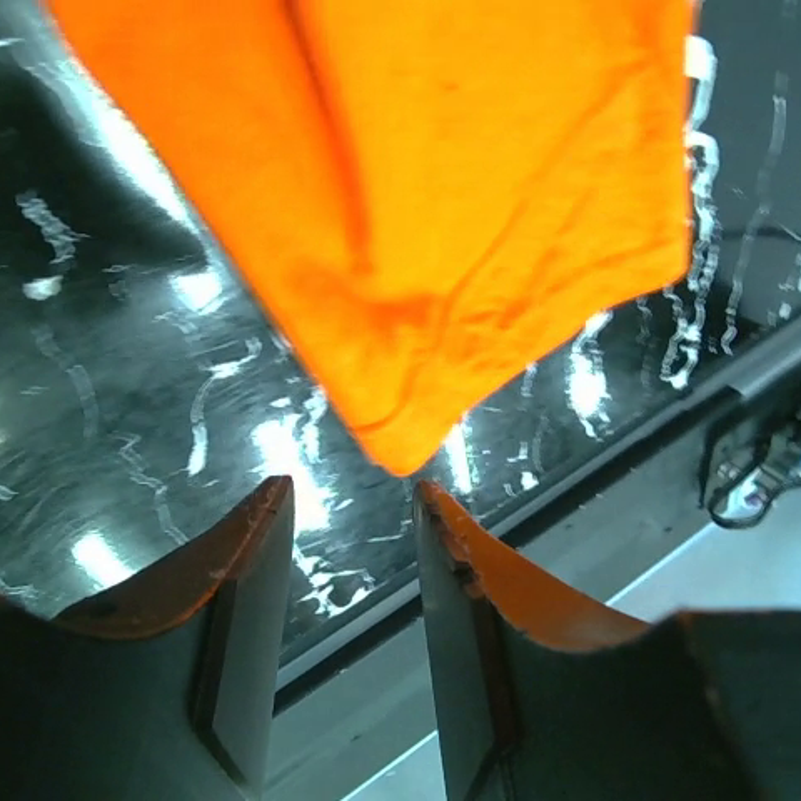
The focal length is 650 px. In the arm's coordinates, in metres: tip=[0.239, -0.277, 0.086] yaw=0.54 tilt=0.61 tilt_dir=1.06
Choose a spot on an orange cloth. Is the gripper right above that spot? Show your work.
Orange cloth: at (434, 182)
Going straight down, the gripper lands at: (232, 358)
Offset right in the image ≈ 0.064 m
Offset up in the image ≈ 0.048 m
Image right, in the arm's axes = (cos(yaw), sin(yaw)) = (cos(0.54), sin(0.54)) = (0.858, 0.514)
Image up, in the arm's axes = (-sin(yaw), cos(yaw)) = (-0.514, 0.858)
Move = offset right · image right + offset up · image up = 0.064 · (0.858, 0.514) + 0.048 · (-0.514, 0.858) = (0.030, 0.074) m
Goal = tip + move = (0.239, -0.277) + (0.030, 0.074) = (0.269, -0.203) m
Length of the move = √(0.030² + 0.074²) = 0.080 m
Lined up (within 0.02 m)? 0.080 ≥ 0.02, so no
